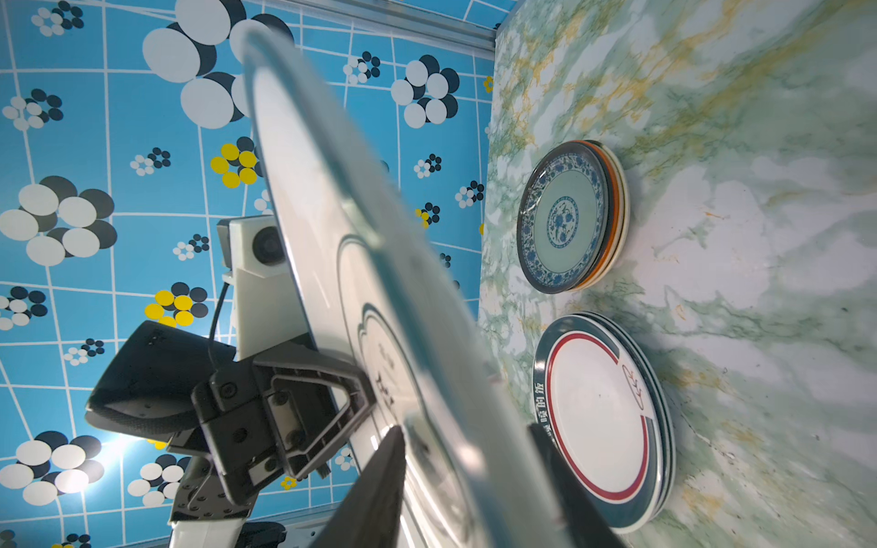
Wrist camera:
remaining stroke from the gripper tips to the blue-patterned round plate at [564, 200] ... 26 centimetres
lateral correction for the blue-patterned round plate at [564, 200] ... Right
